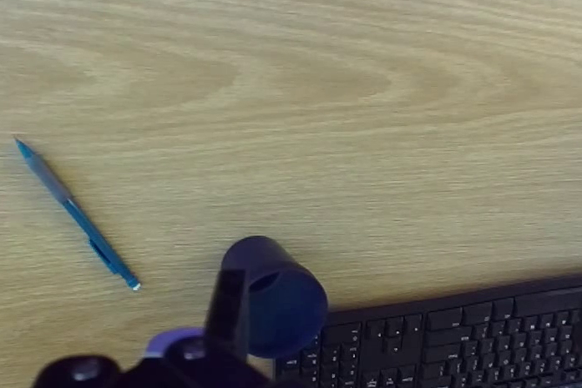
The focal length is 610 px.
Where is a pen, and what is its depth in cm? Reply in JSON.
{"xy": [101, 246], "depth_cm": 46.2}
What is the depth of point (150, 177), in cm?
46.1
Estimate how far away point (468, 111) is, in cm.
51.5
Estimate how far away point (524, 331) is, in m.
0.603
